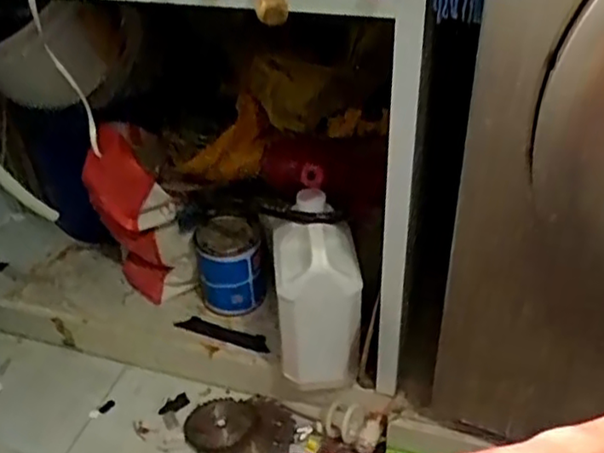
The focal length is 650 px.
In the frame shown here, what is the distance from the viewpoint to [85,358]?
100.6 cm

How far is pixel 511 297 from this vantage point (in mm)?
613

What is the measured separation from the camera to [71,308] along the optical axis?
1021 mm

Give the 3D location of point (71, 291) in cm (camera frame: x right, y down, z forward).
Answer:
(-38.0, 10.8, 106.7)

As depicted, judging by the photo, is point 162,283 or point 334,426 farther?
point 162,283

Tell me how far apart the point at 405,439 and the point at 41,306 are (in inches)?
24.21

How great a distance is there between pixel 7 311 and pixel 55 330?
0.09 meters

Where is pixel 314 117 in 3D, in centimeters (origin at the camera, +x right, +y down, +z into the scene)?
(1.9, -16.3, 96.5)

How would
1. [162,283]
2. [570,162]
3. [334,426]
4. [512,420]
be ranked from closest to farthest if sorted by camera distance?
1. [570,162]
2. [512,420]
3. [334,426]
4. [162,283]

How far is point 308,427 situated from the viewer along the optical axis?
882 mm

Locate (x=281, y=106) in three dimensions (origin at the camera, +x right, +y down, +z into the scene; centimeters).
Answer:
(-3.0, -17.7, 95.2)

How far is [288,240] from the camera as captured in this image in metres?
0.81

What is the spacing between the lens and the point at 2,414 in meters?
0.94

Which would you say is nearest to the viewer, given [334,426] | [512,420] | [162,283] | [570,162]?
[570,162]

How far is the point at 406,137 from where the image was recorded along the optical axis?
24.66 inches

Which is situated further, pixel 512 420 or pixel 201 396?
pixel 201 396

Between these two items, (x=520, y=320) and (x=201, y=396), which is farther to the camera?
(x=201, y=396)

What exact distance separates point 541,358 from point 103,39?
28.89 inches

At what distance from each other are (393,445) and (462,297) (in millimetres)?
298

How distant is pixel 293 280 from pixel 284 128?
0.28 metres

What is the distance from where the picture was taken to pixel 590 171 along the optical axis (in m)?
0.64

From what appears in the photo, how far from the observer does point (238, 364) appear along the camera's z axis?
92.5 centimetres

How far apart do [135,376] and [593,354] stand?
2.111ft
